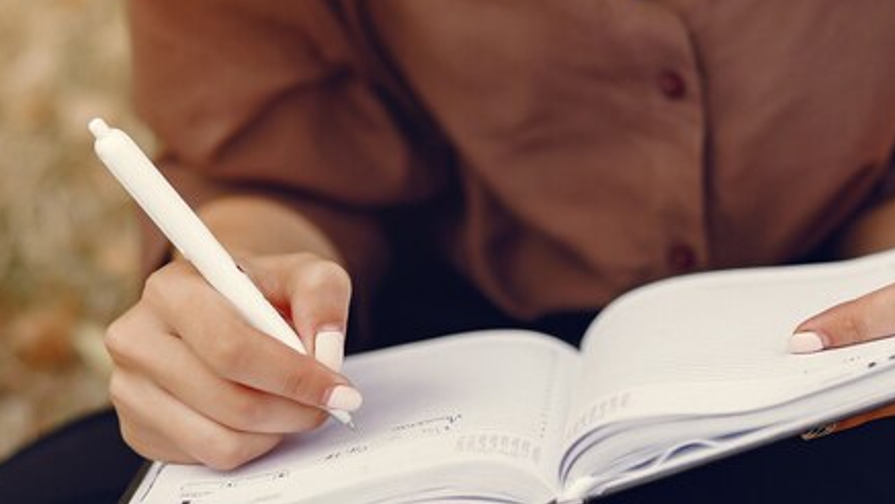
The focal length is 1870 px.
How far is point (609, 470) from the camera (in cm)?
55.6
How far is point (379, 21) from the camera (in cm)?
71.8
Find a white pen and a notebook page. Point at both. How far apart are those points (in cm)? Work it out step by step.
White pen: pixel (191, 234), depth ≈ 57.0 cm
Notebook page: pixel (402, 427), depth ≈ 59.2 cm
Gap across the image ≈ 8.6 cm
Depth gap = 59.2 - 57.0 = 2.2 cm
Straight-line distance = √(gap across the image² + depth gap²) = √(8.6² + 2.2²) = 8.9 cm
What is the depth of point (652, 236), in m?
0.737
